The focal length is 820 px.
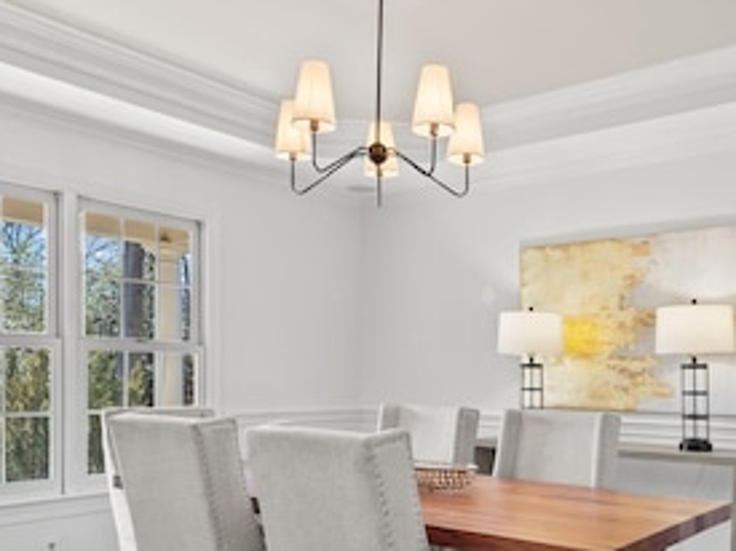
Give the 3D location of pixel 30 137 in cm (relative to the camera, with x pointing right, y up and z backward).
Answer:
(-161, 64, -421)

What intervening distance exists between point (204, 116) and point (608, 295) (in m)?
2.32

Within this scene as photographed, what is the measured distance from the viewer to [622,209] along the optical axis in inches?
177

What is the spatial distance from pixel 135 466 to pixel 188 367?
2.31m

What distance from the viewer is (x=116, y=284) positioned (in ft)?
15.0

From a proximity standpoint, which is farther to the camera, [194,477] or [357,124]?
[357,124]

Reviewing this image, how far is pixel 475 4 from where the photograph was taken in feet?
10.7

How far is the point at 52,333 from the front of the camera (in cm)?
424

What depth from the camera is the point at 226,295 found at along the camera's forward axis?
16.3 ft

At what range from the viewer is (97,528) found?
4252 millimetres

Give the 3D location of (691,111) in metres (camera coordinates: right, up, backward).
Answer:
(1.54, 0.77, -3.86)

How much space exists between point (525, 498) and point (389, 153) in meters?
1.29

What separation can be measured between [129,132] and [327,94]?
2012 millimetres

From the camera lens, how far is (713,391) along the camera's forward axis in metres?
4.01

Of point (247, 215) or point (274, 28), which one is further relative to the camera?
point (247, 215)

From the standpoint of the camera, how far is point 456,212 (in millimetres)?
5292

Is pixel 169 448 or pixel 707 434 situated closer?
pixel 169 448

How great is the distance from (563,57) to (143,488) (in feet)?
8.46

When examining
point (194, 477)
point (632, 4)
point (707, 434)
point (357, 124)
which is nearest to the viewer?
point (194, 477)

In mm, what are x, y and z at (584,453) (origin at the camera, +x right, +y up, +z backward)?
(860, -705, -3129)

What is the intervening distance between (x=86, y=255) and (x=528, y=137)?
7.89ft

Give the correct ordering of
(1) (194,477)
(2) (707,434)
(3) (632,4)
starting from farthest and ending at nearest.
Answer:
(2) (707,434) → (3) (632,4) → (1) (194,477)

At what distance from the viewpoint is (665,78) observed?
12.7ft
